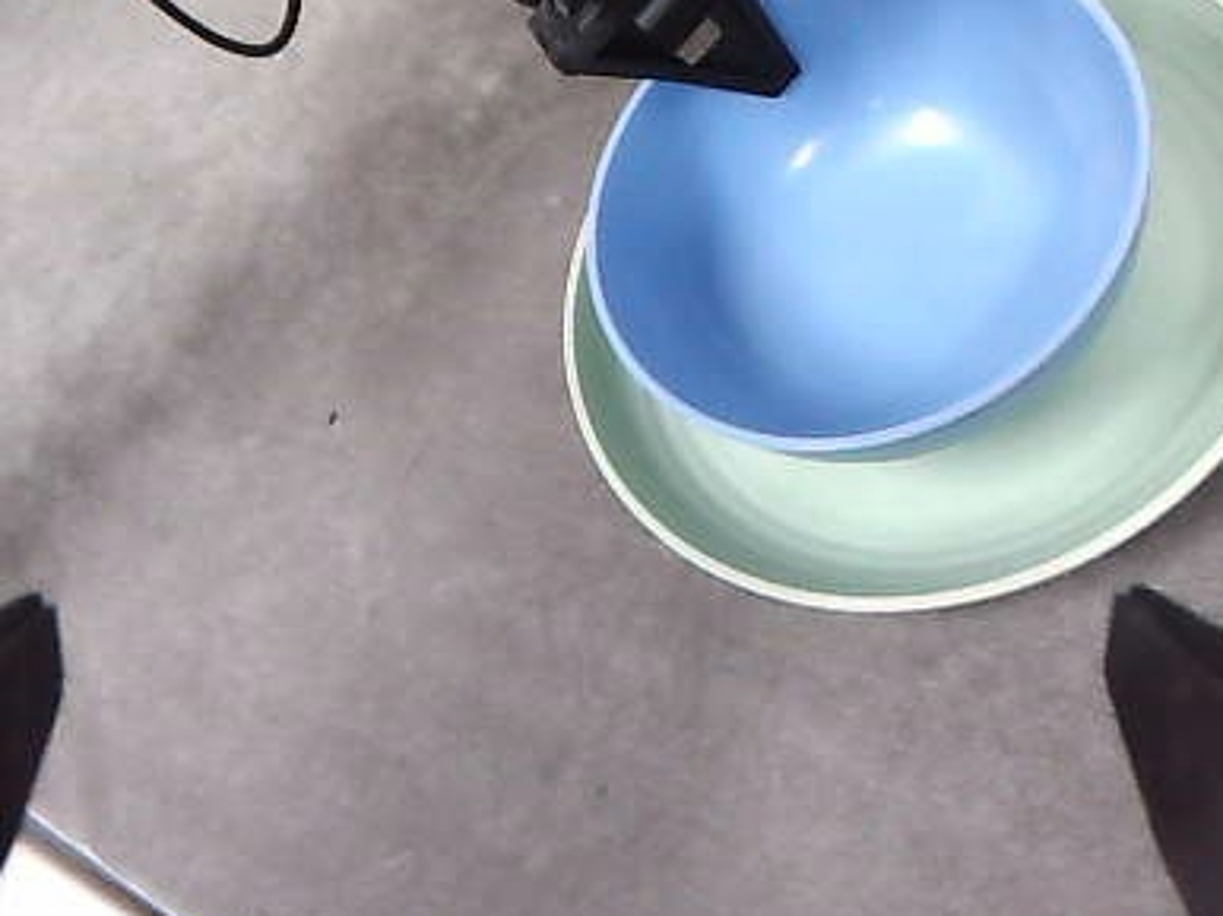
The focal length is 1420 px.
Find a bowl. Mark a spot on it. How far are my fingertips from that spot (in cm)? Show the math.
Where the fingertips would meet: pixel (594, 636), depth ≈ 12.3 cm
Bowl: pixel (834, 264), depth ≈ 39.3 cm
Forward = object depth − fingertip depth = 39.3 − 12.3 = 27.0 cm
Right of the fingertips ≈ 6.8 cm
Down from the fingertips ≈ -3.8 cm
Total distance = √(forward² + right² + down²) = √(27.0² + 6.8² + (-3.8)²) = 28.1 cm
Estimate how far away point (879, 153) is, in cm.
40.0
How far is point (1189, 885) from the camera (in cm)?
10.9
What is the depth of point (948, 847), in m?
0.32
